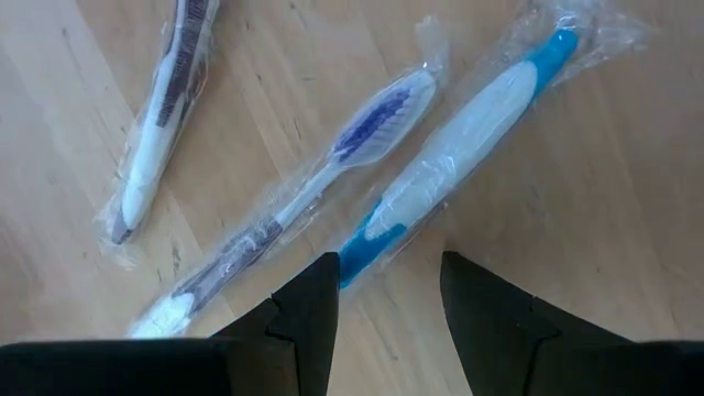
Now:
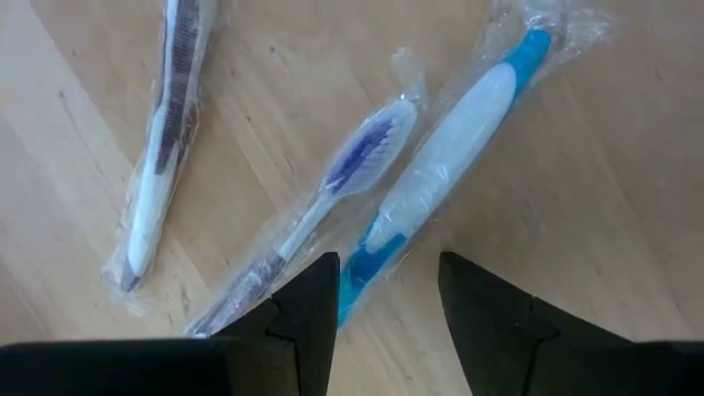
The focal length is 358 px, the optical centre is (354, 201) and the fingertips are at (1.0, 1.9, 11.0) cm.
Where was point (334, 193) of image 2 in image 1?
[342, 161]
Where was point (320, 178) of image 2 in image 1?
[328, 145]
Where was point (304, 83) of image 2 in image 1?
[321, 44]
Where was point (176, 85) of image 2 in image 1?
[188, 32]
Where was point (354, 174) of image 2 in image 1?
[365, 143]
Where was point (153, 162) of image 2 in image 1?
[156, 112]
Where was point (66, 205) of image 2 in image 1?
[62, 149]
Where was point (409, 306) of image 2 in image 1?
[403, 285]
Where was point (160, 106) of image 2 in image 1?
[168, 53]
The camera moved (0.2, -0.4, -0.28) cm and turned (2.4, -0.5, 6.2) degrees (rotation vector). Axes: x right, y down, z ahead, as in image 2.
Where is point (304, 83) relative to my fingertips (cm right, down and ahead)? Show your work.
In image 1: (321, 44)
Lens distortion: small
With the camera's turn undone = (321, 44) rotated by (-2.4, 0.5, -6.2) degrees = (309, 66)
Disparity in y = 66 - 83 = -17 px
Pixels from centre = 66 - 201 = -135 px
Depth = (focal length * move down - pixels from centre * move ahead) / disparity = (358 * (-0.4) - (-135) * (-0.28)) / (-17) = (-143.2 - 37.8) / (-17) = -181 / (-17) = 10.6 cm
Right of the camera = (x - centre x) * depth / focal length = (304 - 354) * 10.6 / 358 = -1.5 cm
Down from the camera = (y - centre y) * depth / focal length = (83 - 201) * 10.6 / 358 = -3.5 cm
From the fingertips = (right, down, depth) - fingertips = (-1.5, -3.5, 10.6) - (1.0, 1.9, 11.0) = (-2.5, -5.4, -0.4) cm
Would closing now pinch that exact spot? no
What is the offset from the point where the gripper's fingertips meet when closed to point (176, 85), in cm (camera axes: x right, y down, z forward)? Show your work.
In image 1: (188, 32)
Lens distortion: small
With the camera's turn undone = (188, 32) rotated by (-2.4, 0.5, -6.2) degrees = (179, 69)
Disparity in y = 69 - 85 = -16 px
Pixels from centre = 69 - 201 = -132 px
Depth = (focal length * move down - pixels from centre * move ahead) / disparity = (358 * (-0.4) - (-132) * (-0.28)) / (-16) = (-143.2 - 36.96) / (-16) = -180.16 / (-16) = 11.3 cm
Right of the camera = (x - centre x) * depth / focal length = (176 - 354) * 11.3 / 358 = -5.6 cm
Down from the camera = (y - centre y) * depth / focal length = (85 - 201) * 11.3 / 358 = -3.7 cm
From the fingertips = (right, down, depth) - fingertips = (-5.6, -3.7, 11.3) - (1.0, 1.9, 11.0) = (-6.6, -5.6, 0.3) cm
Would closing now pinch that exact spot? no
